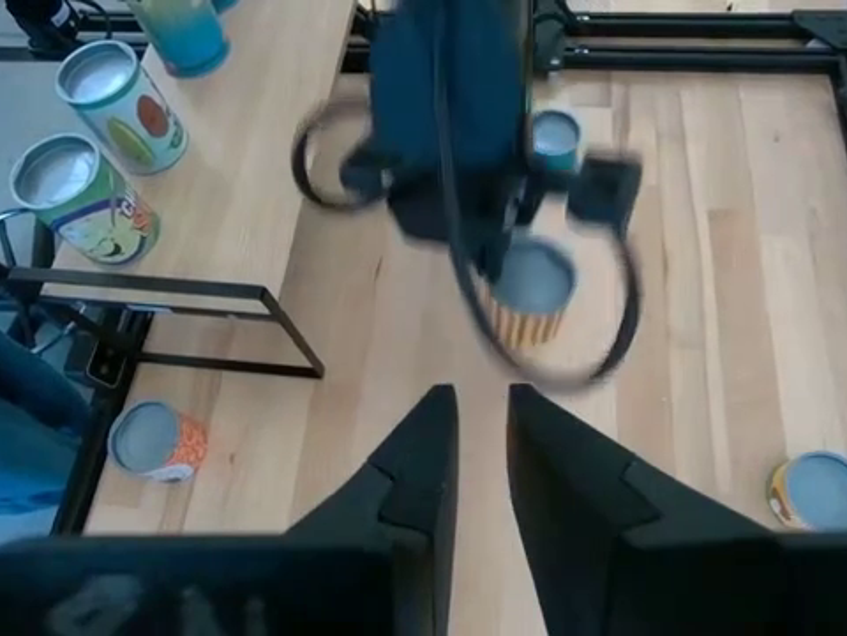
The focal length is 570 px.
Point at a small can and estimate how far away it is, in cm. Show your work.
Position in the image: (159, 440)
Edges: (114, 421), (199, 464)
Size in the image = √((199 − 114)² + (464 − 421)²) = 95 px
Physical size ≈ 8.2 cm
Depth = focal length × physical size / size in the image = 570 × 8.2 / 95 = 49.2 cm
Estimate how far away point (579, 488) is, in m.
0.067
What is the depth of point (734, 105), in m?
0.640
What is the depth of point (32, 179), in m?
0.395
